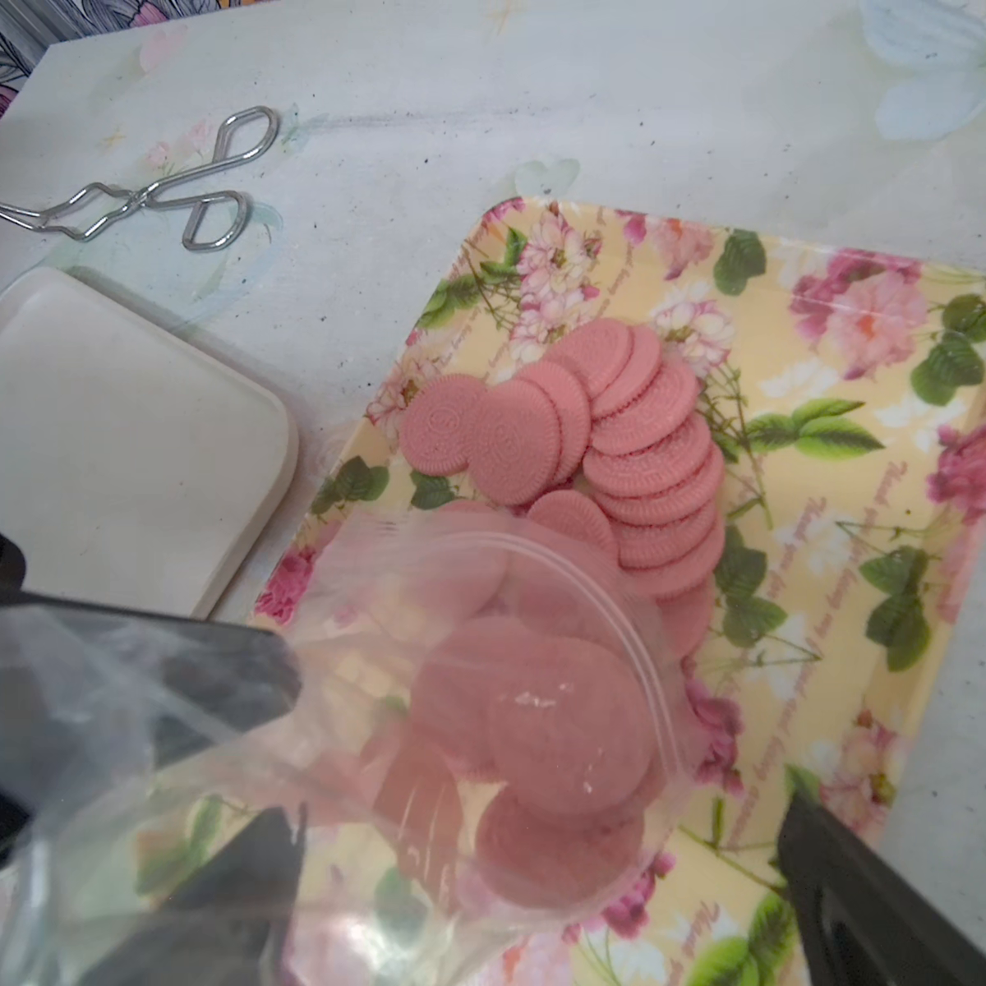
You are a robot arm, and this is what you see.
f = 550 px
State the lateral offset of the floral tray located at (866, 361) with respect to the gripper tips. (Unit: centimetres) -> 11.0 centimetres to the right
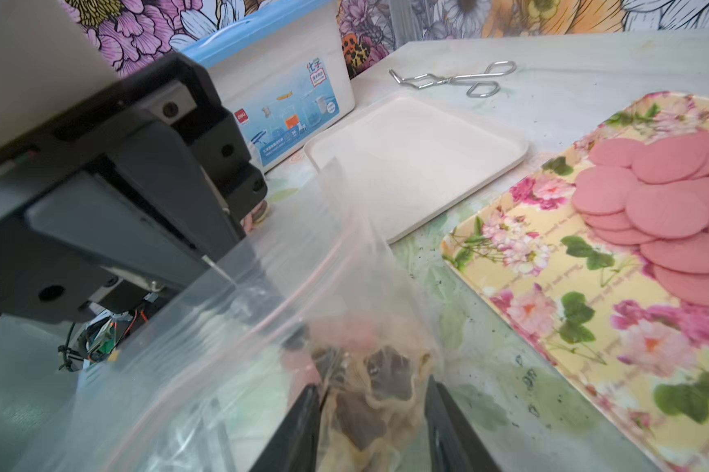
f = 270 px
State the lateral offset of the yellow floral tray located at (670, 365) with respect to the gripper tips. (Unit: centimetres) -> 17.1 centimetres to the right
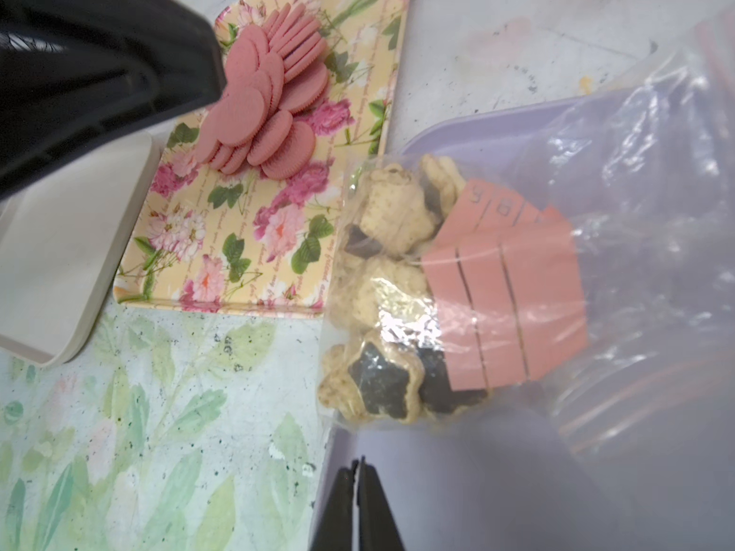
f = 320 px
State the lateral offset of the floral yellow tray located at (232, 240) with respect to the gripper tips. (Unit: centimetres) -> 8.8 centimetres to the left
